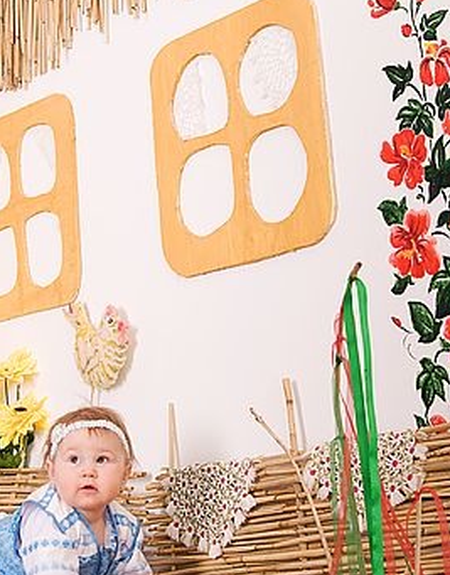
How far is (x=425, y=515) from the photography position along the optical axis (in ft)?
5.78

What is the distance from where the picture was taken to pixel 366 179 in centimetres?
190

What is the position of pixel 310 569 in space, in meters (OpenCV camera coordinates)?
(0.12, 0.39, 1.91)

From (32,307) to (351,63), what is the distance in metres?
0.90

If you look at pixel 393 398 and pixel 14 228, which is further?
pixel 14 228

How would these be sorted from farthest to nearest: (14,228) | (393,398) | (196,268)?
(14,228) > (196,268) > (393,398)

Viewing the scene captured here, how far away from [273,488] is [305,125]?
0.53 metres

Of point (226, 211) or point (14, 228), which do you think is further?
point (14, 228)

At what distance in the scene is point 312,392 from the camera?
1.99 m

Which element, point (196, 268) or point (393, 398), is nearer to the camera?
point (393, 398)

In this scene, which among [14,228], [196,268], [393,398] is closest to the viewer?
[393,398]

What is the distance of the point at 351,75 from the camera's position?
6.34ft

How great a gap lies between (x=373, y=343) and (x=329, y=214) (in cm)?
20

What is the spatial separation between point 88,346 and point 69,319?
0.26ft

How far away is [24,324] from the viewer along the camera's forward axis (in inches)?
102

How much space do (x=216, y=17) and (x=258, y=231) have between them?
378mm

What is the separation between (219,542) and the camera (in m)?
2.04

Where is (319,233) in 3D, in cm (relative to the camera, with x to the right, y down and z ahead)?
(14, -8, 196)

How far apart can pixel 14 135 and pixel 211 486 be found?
35.8 inches

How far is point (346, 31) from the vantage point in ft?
6.39

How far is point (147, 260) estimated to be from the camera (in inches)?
90.3

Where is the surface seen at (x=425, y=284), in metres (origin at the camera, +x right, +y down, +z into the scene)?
(0.27, 0.00, 1.80)

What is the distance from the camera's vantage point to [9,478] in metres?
2.48
